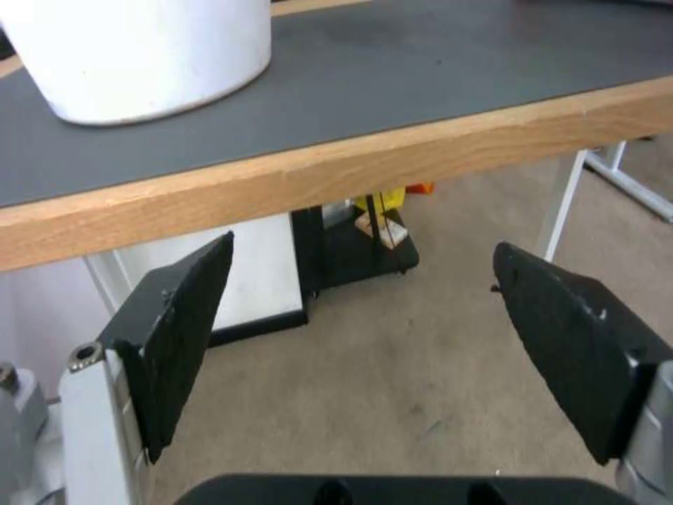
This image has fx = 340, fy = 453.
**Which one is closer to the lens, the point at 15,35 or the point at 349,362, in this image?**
point at 15,35

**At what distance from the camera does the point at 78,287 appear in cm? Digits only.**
88.5

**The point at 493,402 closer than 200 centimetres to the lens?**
yep

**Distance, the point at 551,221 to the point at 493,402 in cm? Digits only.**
46.6

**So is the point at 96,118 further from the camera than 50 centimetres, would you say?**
nope

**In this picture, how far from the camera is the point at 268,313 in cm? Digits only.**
115.6

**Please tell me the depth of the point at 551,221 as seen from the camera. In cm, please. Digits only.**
105.7

